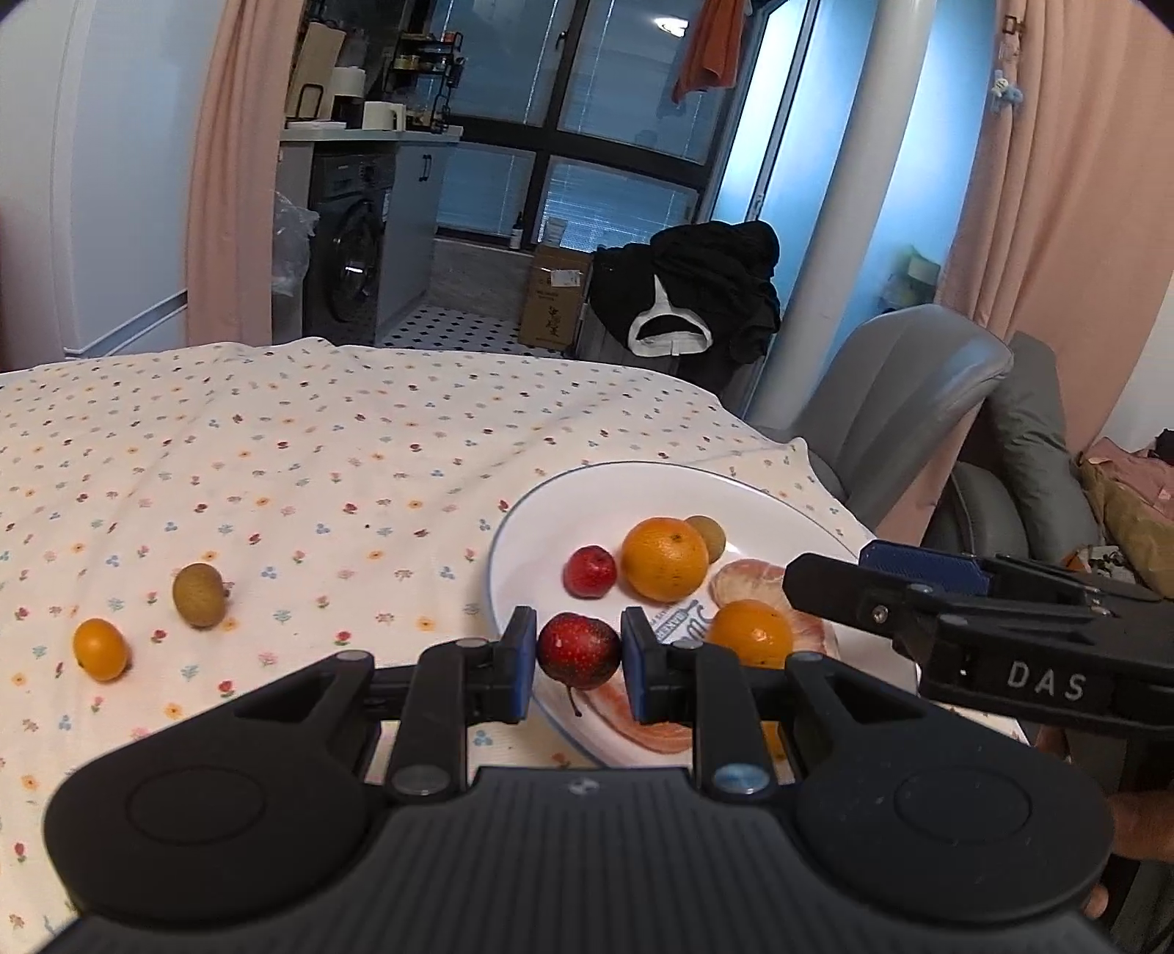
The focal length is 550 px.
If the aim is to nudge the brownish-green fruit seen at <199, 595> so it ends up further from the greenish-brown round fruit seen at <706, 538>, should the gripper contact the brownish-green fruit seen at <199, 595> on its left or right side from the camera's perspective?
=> Right
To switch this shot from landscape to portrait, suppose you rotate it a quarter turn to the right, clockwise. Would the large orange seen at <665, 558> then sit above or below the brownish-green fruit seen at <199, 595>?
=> Below
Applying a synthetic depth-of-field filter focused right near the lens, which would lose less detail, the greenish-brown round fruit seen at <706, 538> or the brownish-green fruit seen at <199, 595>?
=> The brownish-green fruit
